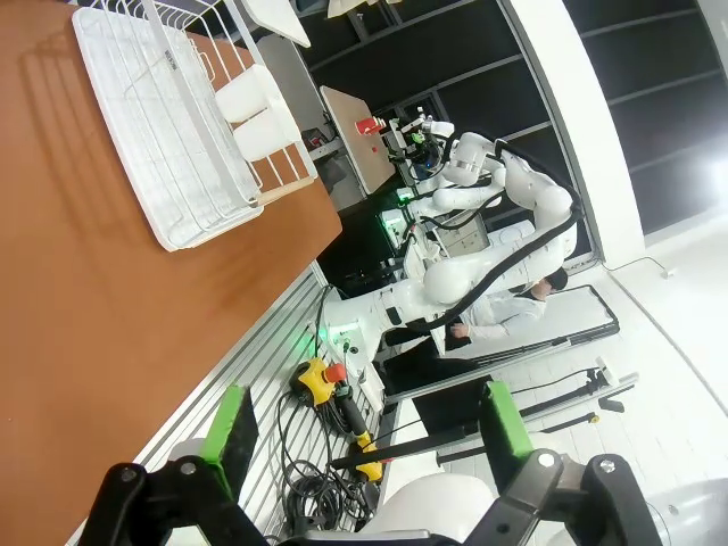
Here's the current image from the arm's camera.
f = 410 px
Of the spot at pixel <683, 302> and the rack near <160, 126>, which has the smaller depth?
The rack near <160, 126> sits closer.

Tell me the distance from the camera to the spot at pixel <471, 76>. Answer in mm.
I'd estimate 4053mm.

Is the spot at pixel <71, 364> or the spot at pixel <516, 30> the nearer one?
The spot at pixel <71, 364> sits closer.

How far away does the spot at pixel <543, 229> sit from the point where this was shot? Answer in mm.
930mm, roughly.

